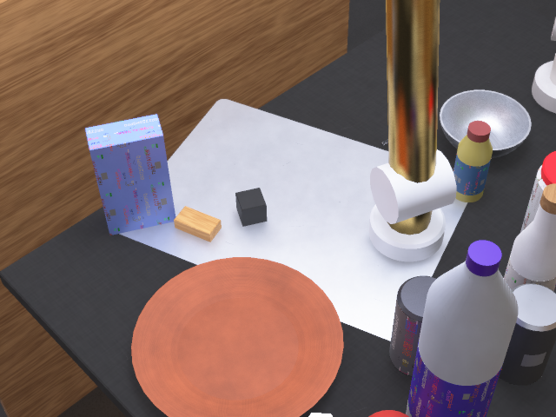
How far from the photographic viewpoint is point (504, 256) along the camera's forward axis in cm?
119.4

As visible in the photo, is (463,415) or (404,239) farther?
(404,239)

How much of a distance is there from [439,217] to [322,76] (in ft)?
1.241

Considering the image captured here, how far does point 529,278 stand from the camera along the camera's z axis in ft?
3.353

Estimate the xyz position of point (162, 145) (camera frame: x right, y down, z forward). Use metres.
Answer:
(-0.149, -0.081, 1.135)

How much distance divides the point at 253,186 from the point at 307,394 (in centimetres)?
36.3

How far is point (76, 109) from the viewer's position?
5.083 feet

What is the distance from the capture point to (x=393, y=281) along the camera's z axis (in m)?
1.168

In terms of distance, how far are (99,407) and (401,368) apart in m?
1.162

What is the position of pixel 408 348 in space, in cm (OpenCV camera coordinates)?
(15.2, 16.3, 102.7)

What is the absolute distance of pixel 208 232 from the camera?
3.959 ft

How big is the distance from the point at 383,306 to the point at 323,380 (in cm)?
14.7

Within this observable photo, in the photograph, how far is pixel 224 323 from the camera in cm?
112.2

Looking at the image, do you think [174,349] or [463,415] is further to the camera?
[174,349]

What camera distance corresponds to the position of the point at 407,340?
1.017 m

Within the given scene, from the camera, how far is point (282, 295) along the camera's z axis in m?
1.143

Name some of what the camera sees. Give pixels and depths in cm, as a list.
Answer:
- block (197, 223): 121.8 cm
- can (531, 335): 98.0 cm
- plate (237, 341): 110.3 cm

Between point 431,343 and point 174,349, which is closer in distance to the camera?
point 431,343
